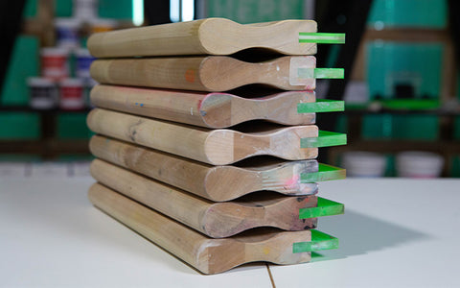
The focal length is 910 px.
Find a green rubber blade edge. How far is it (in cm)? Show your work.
Position in the image: (324, 140)
Opposite edges: (300, 143), (346, 137)
Size in the image = sqrt((346 - 300)^2 + (143 - 137)^2) = 46 px
True size: about 4.6 cm
Depth = focal length * true size / size in the image = 910 * 4.6 / 46 = 91.0 cm
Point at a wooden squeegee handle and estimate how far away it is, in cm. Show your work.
Position in the image: (204, 139)
Opposite edges: (89, 126), (317, 151)
Size in the image = sqrt((317 - 89)^2 + (151 - 126)^2) = 229 px
True size: about 22.6 cm
Depth = focal length * true size / size in the image = 910 * 22.6 / 229 = 89.8 cm
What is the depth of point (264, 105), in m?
0.89
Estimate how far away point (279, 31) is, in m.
0.89
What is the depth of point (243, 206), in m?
0.89
